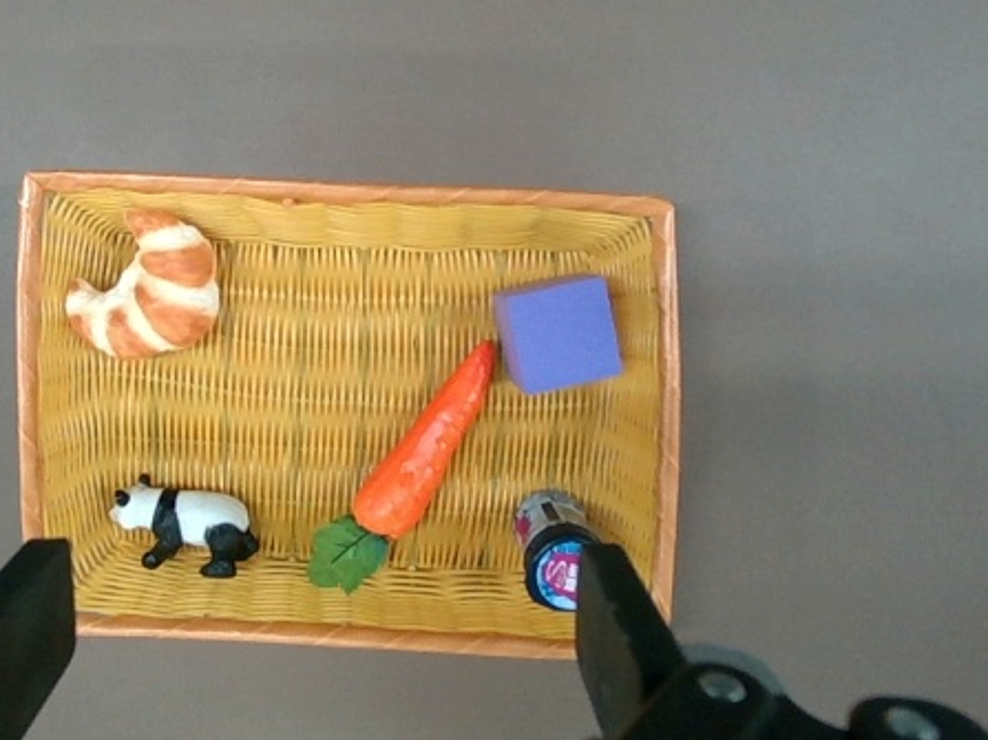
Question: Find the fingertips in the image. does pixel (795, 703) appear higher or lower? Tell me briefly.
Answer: Pixel (795, 703) is lower in the image.

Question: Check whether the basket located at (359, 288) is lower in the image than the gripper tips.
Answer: No.

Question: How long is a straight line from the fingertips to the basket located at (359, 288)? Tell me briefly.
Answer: 16.3 inches in a straight line.

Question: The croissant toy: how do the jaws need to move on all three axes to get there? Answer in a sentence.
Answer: 5.0 inches to the left, 0.2 inches up and 14.4 inches forward to get there.

